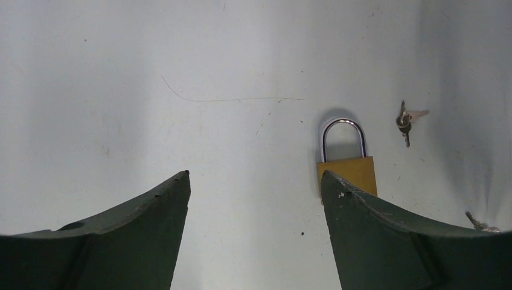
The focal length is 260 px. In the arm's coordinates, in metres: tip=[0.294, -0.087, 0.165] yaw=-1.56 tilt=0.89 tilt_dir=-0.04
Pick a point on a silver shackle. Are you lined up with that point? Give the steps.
Silver shackle: at (336, 121)
Going straight down, the gripper lands at: (247, 164)
Error right in the image ≈ 0.106 m
Error up in the image ≈ 0.051 m
Image right, in the arm's axes = (cos(yaw), sin(yaw)) = (cos(-1.56), sin(-1.56)) = (0.011, -1.000)
Image up, in the arm's axes = (-sin(yaw), cos(yaw)) = (1.000, 0.011)
Move = error right × image right + error up × image up = 0.106 × (0.011, -1.000) + 0.051 × (1.000, 0.011) = (0.052, -0.105) m
Target = tip + move = (0.294, -0.087) + (0.052, -0.105) = (0.346, -0.192) m
Length of the move = √(0.052² + (-0.105)²) = 0.117 m
Lined up (within 0.02 m)? 0.117 ≥ 0.02, so no
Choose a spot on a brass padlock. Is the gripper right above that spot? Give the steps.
Brass padlock: at (354, 169)
Going straight down, the gripper lands at: (247, 164)
Error right in the image ≈ 0.122 m
Error up in the image ≈ -0.006 m
Image right, in the arm's axes = (cos(yaw), sin(yaw)) = (cos(-1.56), sin(-1.56)) = (0.011, -1.000)
Image up, in the arm's axes = (-sin(yaw), cos(yaw)) = (1.000, 0.011)
Move = error right × image right + error up × image up = 0.122 × (0.011, -1.000) + (-0.006) × (1.000, 0.011) = (-0.005, -0.122) m
Target = tip + move = (0.294, -0.087) + (-0.005, -0.122) = (0.289, -0.209) m
Length of the move = √((-0.005)² + (-0.122)²) = 0.122 m
Lined up (within 0.02 m)? 0.122 ≥ 0.02, so no
